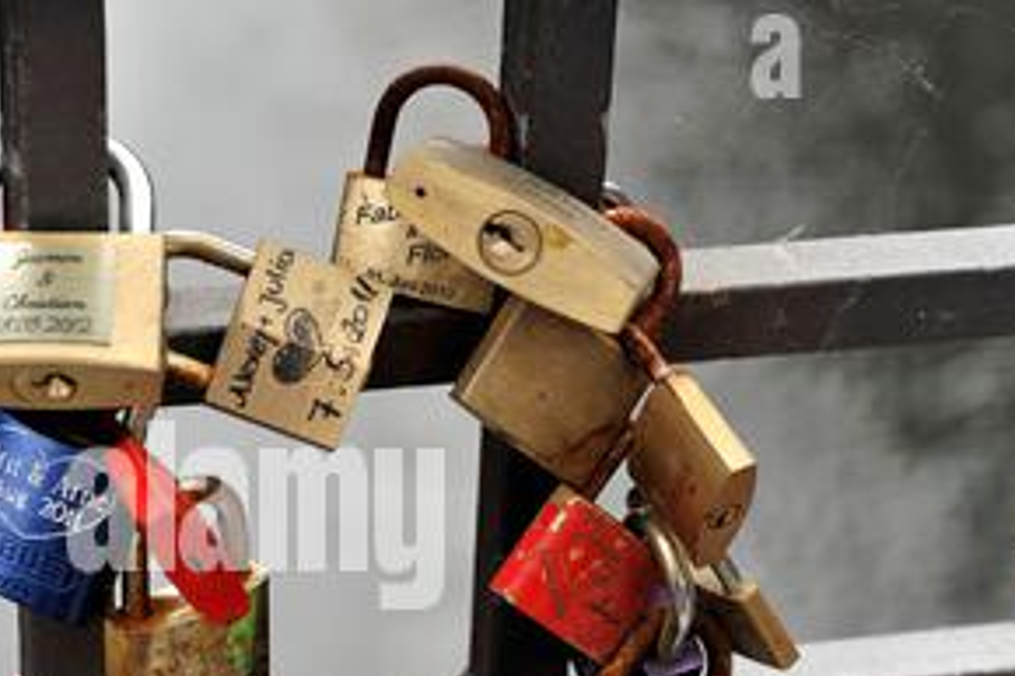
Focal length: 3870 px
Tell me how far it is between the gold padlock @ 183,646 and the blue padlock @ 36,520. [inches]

A string stretched from the gold padlock @ 183,646 to the blue padlock @ 36,520 would measure 2.2 inches.

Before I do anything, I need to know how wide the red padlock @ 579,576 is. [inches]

The red padlock @ 579,576 has a width of 1.2 inches.

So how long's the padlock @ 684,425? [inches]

Lengthwise, the padlock @ 684,425 comes in at around 3.0 inches.

